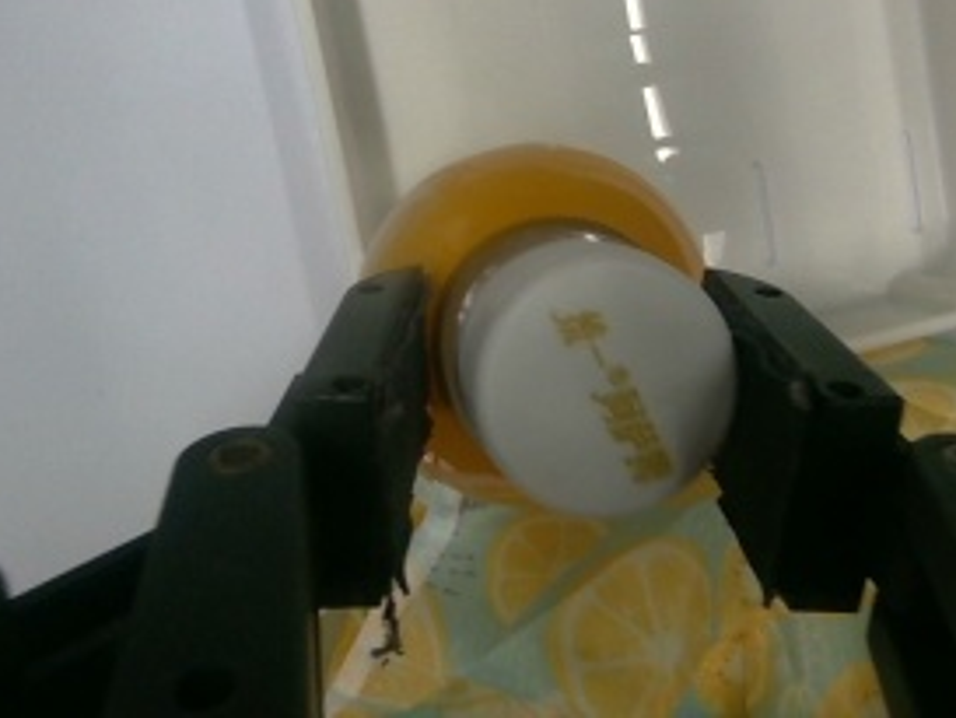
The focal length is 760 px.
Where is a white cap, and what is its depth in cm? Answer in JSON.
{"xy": [593, 334], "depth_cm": 8.6}
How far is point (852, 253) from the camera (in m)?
0.261
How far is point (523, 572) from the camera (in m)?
0.182
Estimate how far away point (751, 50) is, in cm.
24.9
